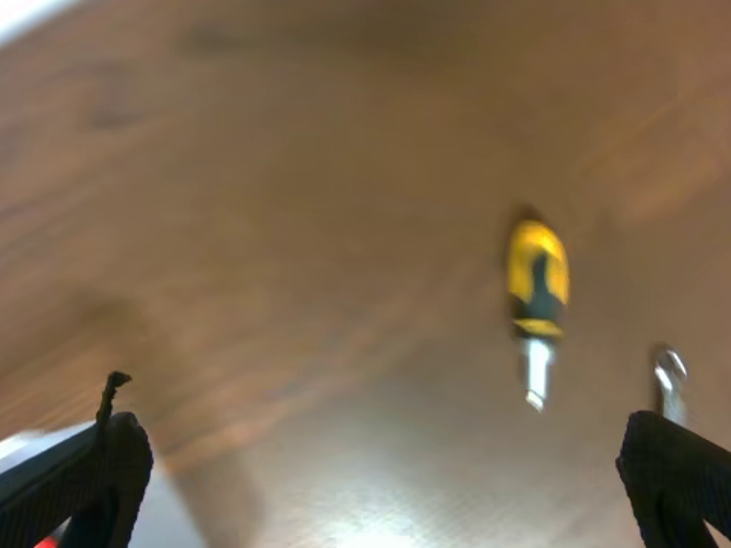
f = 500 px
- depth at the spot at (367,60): 35 cm
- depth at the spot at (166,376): 36 cm
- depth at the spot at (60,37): 37 cm
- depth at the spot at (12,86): 37 cm
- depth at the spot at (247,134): 36 cm
